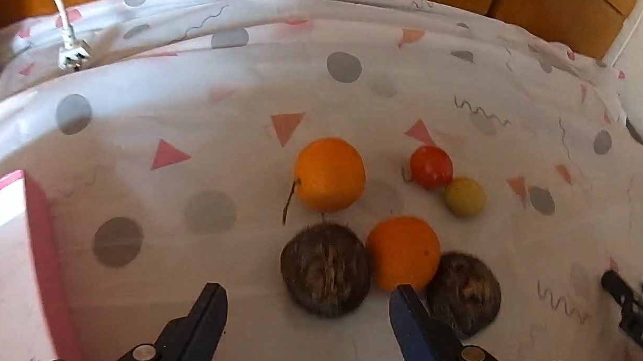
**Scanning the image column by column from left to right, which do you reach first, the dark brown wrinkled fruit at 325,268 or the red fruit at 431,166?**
the dark brown wrinkled fruit

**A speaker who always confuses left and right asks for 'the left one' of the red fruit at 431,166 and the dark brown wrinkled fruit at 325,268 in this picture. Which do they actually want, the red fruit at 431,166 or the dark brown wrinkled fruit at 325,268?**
the red fruit

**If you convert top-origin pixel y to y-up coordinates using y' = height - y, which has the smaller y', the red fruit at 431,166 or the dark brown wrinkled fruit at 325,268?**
the dark brown wrinkled fruit

